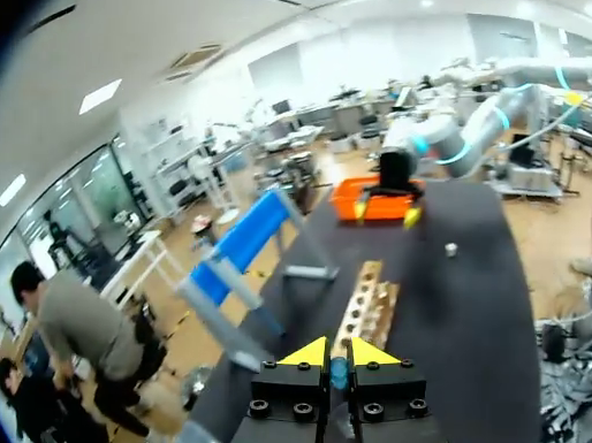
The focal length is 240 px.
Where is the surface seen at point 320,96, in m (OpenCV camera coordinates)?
(0.463, -2.928, 5.141)

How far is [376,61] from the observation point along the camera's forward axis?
161.22 inches

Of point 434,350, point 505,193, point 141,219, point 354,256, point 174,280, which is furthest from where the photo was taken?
point 141,219

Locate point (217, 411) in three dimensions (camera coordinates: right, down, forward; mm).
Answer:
(-193, 397, 393)

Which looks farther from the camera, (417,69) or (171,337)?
(417,69)

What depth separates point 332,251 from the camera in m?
0.707

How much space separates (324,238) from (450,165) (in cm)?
44.0

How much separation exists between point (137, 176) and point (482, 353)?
534.3 centimetres

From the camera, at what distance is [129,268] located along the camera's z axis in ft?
4.602

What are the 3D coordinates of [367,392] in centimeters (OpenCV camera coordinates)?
(2.3, 5.8, 6.6)

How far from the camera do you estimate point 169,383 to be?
4.355 feet

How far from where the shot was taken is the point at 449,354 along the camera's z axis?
0.330 m

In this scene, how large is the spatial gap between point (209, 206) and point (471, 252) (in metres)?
4.042

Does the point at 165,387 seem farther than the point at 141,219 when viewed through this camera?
No

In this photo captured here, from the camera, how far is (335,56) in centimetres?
443.5

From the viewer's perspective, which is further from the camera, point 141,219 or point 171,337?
point 141,219

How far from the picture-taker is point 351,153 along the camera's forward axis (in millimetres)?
3736

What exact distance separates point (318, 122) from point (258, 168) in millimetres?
2075

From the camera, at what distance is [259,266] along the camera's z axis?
209.9cm

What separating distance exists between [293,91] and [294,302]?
19.214ft

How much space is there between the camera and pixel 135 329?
32.36 inches

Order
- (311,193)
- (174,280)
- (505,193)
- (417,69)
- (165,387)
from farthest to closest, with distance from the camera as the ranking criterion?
(417,69) > (311,193) > (174,280) > (505,193) > (165,387)

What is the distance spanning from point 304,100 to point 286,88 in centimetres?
59.6
